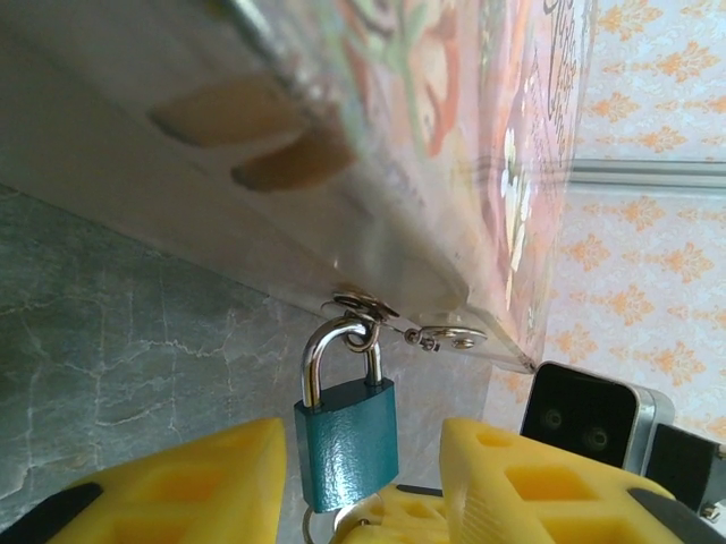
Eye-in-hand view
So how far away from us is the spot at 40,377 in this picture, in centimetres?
The camera is 9.4cm from the spot at 40,377.
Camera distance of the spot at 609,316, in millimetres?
Looks like 634mm.
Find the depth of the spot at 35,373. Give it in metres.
That's 0.094m.
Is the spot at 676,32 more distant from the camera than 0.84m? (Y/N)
N
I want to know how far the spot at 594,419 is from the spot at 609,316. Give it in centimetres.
My estimate is 55.3cm.
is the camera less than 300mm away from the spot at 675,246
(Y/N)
N
